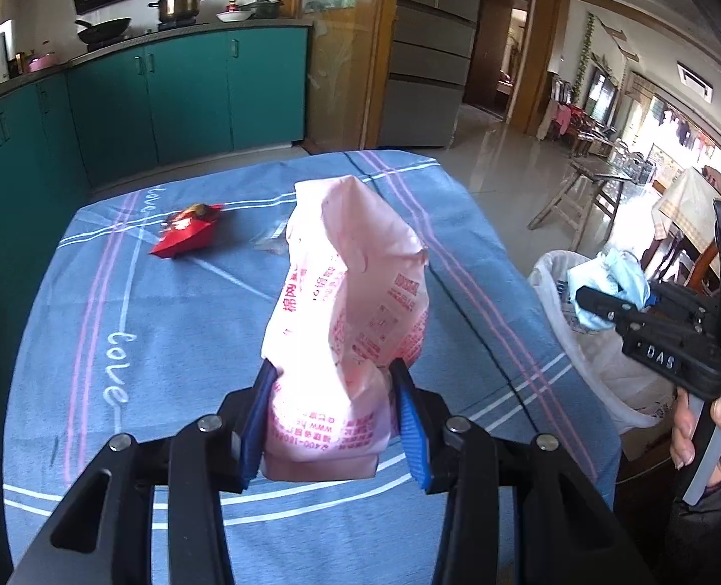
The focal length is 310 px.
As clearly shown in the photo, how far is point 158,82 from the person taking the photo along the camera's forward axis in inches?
39.04

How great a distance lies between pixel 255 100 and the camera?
4.429 feet

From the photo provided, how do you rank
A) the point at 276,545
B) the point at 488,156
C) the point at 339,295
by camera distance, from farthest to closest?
1. the point at 488,156
2. the point at 276,545
3. the point at 339,295

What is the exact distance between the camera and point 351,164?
1.367ft

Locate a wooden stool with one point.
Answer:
(570,197)

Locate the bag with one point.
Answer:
(596, 348)

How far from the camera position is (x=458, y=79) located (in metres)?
1.614

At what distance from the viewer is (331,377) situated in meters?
0.090

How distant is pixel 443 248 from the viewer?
325 millimetres

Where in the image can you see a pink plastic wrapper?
(346,308)

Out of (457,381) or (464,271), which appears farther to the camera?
(464,271)

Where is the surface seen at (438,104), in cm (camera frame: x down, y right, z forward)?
(-121.6, 53.7, 170.7)

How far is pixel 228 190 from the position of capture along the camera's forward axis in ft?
1.170

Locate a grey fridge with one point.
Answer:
(425, 77)

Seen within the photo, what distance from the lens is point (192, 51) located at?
0.977 m

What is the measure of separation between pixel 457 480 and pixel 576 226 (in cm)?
153.3

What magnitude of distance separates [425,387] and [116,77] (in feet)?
5.648

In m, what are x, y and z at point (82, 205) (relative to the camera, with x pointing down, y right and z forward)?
(-0.429, -1.343, 1.003)

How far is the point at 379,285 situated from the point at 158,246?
0.722 feet

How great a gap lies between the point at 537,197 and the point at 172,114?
222.3cm

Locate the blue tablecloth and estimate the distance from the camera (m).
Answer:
(168, 319), 0.216 m

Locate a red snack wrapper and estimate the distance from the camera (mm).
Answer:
(187,229), 246 mm

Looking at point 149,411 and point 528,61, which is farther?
point 528,61
